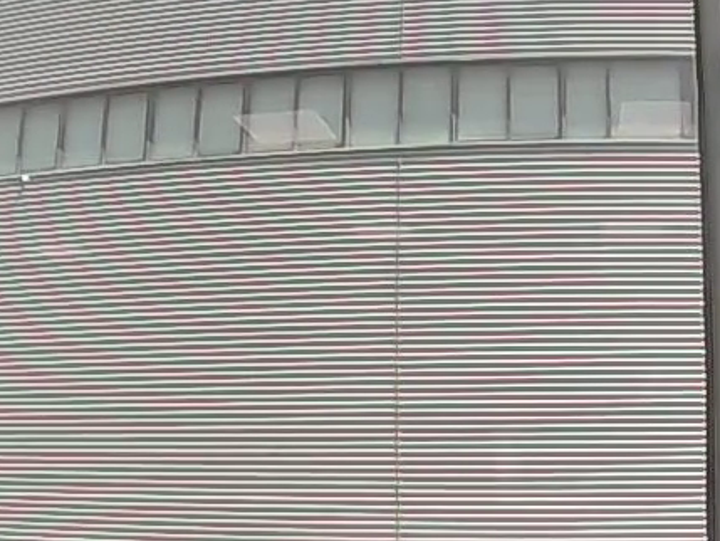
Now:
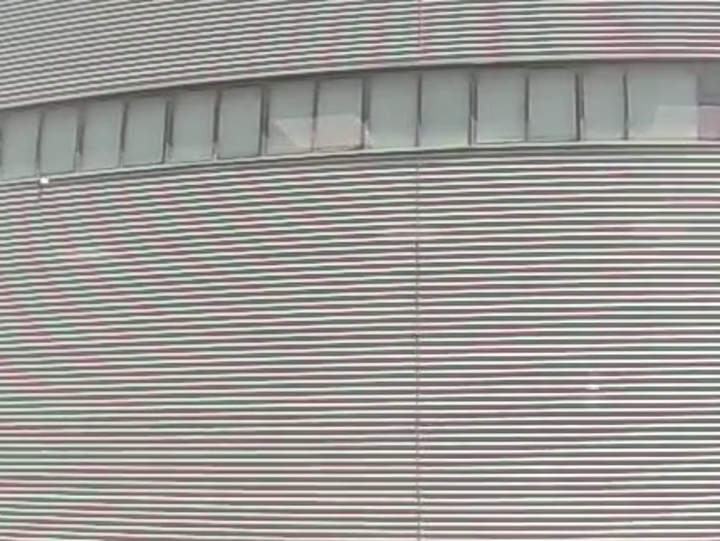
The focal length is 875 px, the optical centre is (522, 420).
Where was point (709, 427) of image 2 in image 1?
[558, 429]
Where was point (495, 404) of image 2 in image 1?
[333, 403]
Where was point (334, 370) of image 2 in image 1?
[172, 367]
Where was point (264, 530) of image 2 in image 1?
[103, 531]
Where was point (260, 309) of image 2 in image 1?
[103, 305]
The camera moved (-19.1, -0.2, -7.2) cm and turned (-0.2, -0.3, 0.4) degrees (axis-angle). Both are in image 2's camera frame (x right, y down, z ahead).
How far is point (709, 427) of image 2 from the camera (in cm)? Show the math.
Same point in image 1: (558, 429)
Lens distortion: small
Corrected for the turn = (558, 429) rotated by (0.2, 0.3, -0.4) degrees = (563, 426)
Parallax in x = 563 - 709 = -146 px
Pixels from centre = 563 - 522 = 41 px
Depth = (focal length × move right - pixels from centre × move ahead) / parallax = (875 × (-19.1) - 41 × (-7.2)) / (-146) = (-16712.5 - (-295.2)) / (-146) = -16417.3 / (-146) = 112.4 cm
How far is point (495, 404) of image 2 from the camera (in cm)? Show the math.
Same point in image 1: (333, 403)
Lens distortion: small
Corrected for the turn = (333, 403) rotated by (0.2, 0.3, -0.4) degrees = (338, 401)
Parallax in x = 338 - 495 = -157 px
Pixels from centre = 338 - 522 = -184 px
Depth = (focal length × move right - pixels from centre × move ahead) / parallax = (875 × (-19.1) - (-184) × (-7.2)) / (-157) = (-16712.5 - 1324.8) / (-157) = -18037.3 / (-157) = 114.9 cm
